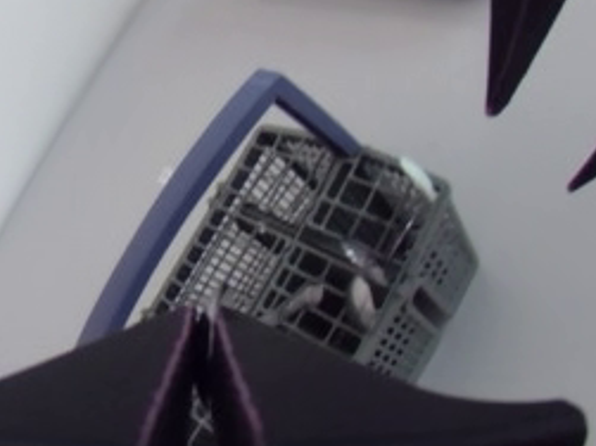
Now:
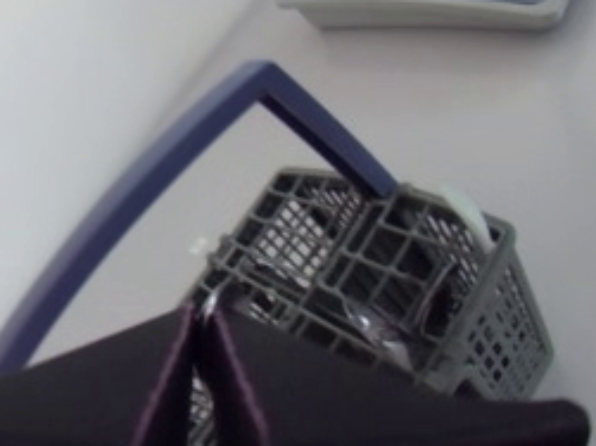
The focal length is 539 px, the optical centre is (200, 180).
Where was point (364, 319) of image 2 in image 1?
[349, 250]
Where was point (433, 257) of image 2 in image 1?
[393, 204]
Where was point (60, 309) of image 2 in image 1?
[151, 269]
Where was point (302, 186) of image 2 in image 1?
[282, 142]
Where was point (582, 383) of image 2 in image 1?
[500, 285]
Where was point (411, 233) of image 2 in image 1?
[375, 185]
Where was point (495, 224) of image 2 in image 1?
[436, 181]
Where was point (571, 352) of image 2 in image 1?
[496, 267]
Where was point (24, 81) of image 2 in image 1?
out of view
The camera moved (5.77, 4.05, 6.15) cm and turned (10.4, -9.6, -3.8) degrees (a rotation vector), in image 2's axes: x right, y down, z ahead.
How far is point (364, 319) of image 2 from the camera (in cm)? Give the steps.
In image 1: (349, 250)
Lens distortion: too large to triangulate
Depth ≈ 19.2 cm
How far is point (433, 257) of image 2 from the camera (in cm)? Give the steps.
In image 1: (393, 204)
Lens distortion: too large to triangulate
Depth ≈ 19.3 cm
